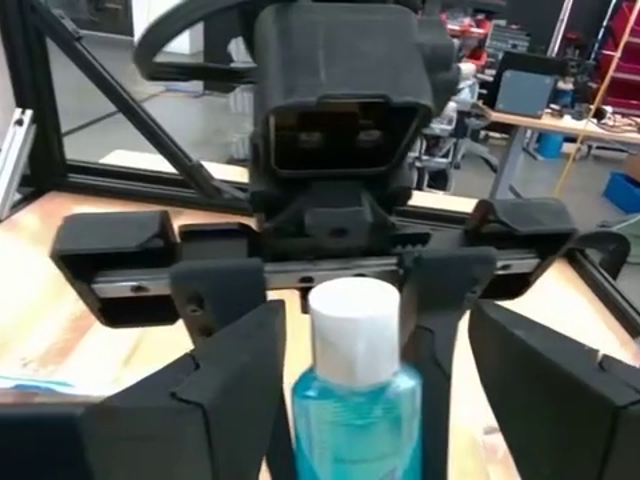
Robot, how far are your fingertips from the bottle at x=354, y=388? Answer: roughly 19 mm
